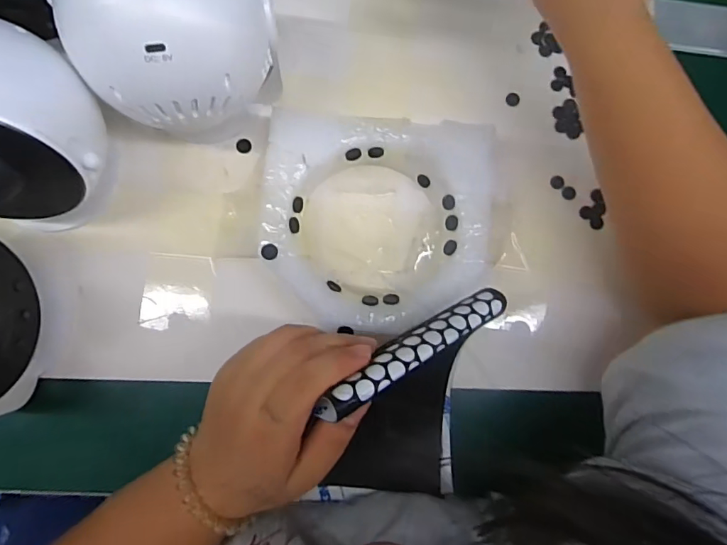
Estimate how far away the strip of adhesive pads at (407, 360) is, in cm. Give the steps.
Endpoints: (313, 415), (499, 291)
Physical span ≈ 11.8 cm
Span in the image = sqrt((499 - 313)^2 + (415 - 291)^2) = 224 px
Focal length ≈ 480 px
Depth = focal length * physical span / span in the image = 480 * 11.8 / 224 = 25.3 cm
